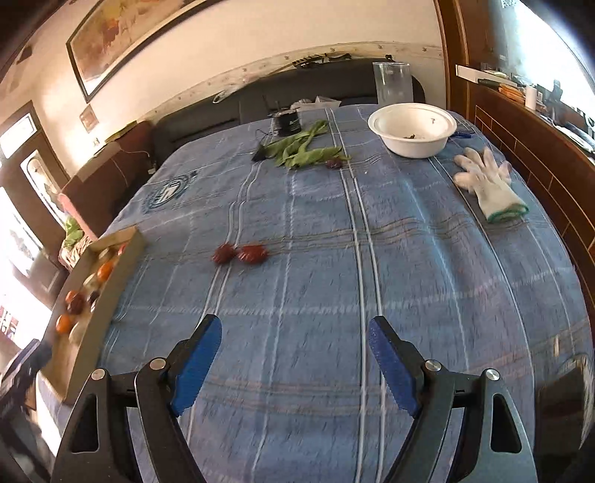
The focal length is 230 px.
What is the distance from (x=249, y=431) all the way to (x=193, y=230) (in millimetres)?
277

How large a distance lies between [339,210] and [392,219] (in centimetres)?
6.5

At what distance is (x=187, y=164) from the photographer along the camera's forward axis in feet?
1.776

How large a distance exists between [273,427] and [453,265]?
8.15 inches

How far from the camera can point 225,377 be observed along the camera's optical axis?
0.560ft

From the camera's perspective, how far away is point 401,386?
6.7cm

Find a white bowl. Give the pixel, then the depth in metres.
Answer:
(412, 128), 0.328 metres

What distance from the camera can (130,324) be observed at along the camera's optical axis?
0.233 metres

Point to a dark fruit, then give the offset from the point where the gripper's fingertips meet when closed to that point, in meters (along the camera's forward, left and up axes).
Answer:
(334, 162), offset (0.196, -0.060, 0.179)

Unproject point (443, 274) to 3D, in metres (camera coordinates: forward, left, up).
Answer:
(0.175, -0.136, -0.016)

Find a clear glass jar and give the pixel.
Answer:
(394, 84)

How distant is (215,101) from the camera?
1155 millimetres

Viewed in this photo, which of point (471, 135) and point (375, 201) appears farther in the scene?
point (471, 135)

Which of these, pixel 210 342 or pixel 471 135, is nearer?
pixel 210 342

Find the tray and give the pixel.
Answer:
(112, 282)

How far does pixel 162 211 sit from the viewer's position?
15.81 inches

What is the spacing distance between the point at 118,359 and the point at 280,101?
4.486ft

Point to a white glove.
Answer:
(487,182)

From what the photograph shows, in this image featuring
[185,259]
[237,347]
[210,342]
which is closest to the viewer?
[210,342]

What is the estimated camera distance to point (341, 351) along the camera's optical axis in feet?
0.541

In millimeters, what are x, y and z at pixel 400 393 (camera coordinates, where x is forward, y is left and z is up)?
(65, -39, -50)

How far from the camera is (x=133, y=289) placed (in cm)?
27.4
